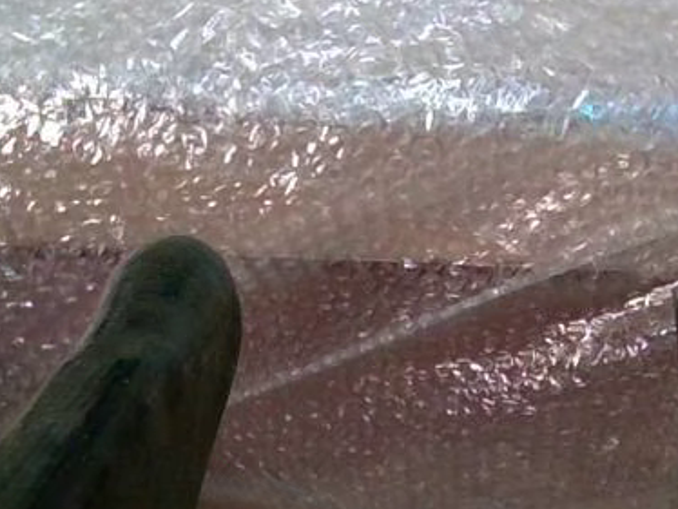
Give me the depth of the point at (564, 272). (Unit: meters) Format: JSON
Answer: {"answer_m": 0.276}
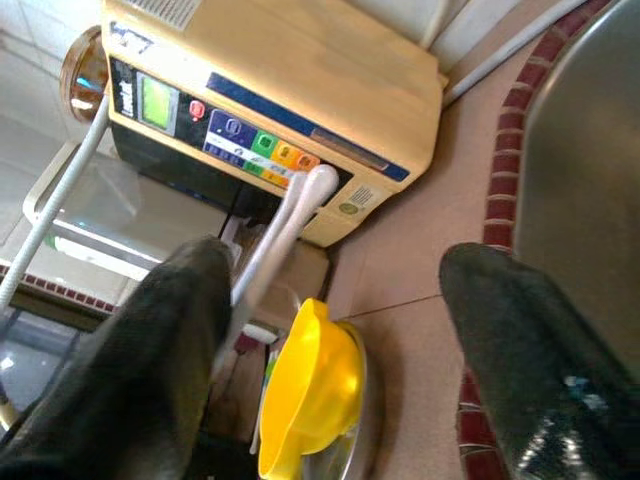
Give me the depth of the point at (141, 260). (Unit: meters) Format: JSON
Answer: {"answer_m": 0.499}
